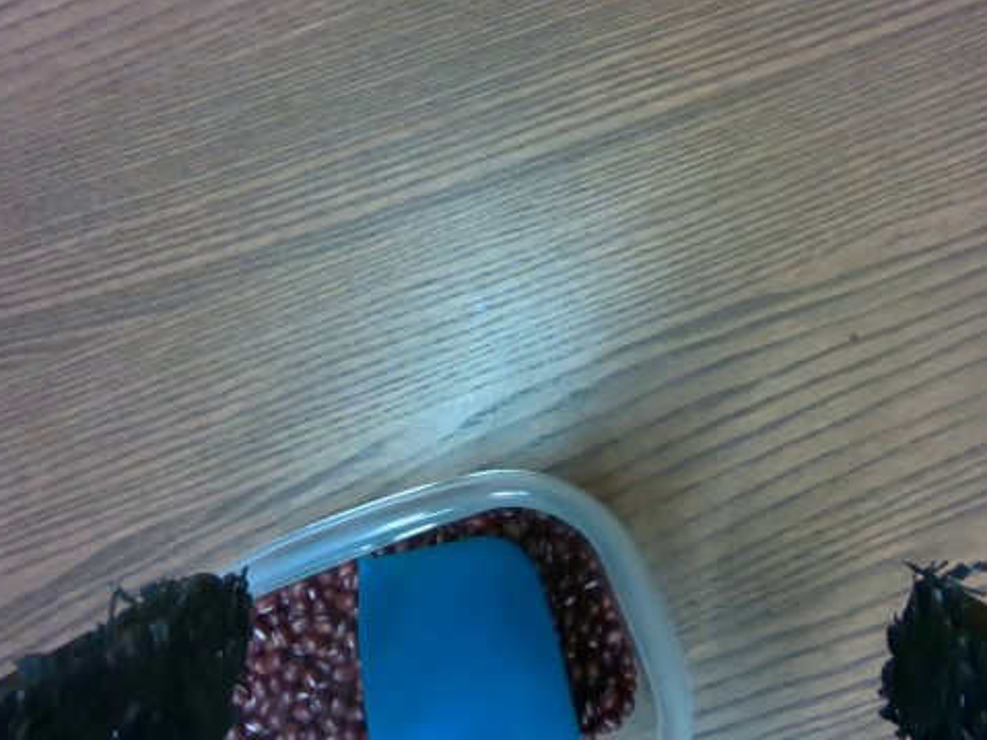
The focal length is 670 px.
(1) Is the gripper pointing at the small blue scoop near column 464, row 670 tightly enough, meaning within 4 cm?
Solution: No
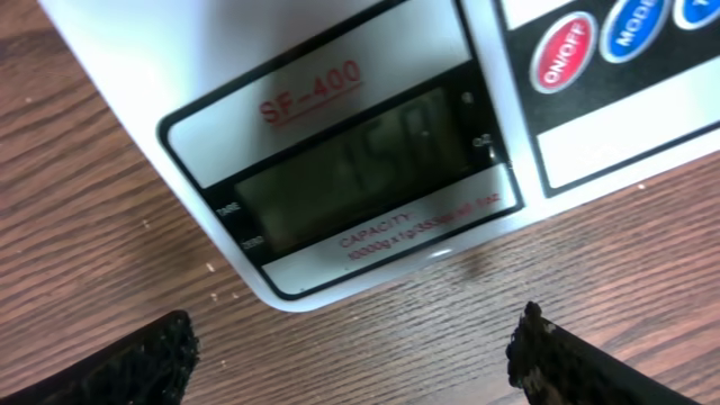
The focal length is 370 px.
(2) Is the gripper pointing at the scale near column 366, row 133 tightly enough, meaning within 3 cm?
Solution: No
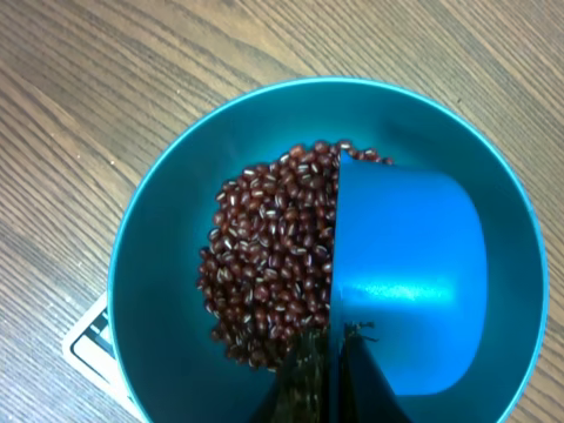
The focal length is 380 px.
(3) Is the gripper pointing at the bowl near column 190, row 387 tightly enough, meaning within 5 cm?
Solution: No
